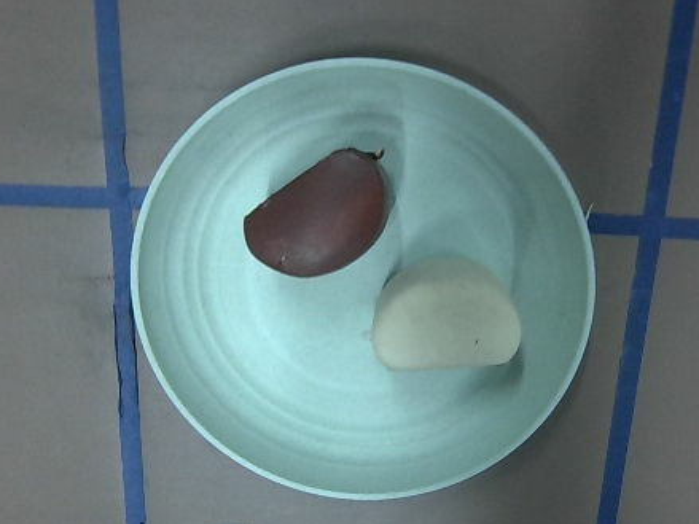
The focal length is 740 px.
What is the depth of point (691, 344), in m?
0.351
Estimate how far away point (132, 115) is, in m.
0.320
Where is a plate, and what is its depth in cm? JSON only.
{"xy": [260, 352], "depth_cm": 34.8}
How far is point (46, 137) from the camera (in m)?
0.323
